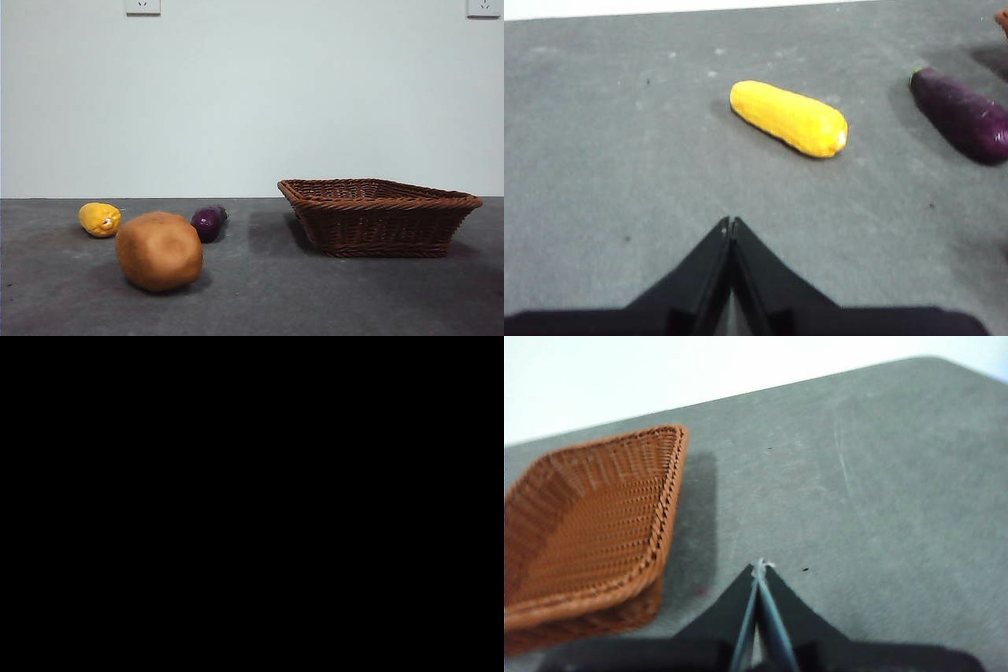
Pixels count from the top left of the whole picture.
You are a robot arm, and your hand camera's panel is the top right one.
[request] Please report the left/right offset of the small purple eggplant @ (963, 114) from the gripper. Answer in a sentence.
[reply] Measured left/right from the fingertips, the small purple eggplant @ (963, 114) sits 0.199 metres to the right.
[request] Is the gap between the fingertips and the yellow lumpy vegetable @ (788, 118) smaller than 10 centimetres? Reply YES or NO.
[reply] NO.
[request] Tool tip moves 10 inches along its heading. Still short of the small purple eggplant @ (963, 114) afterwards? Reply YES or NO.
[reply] NO.
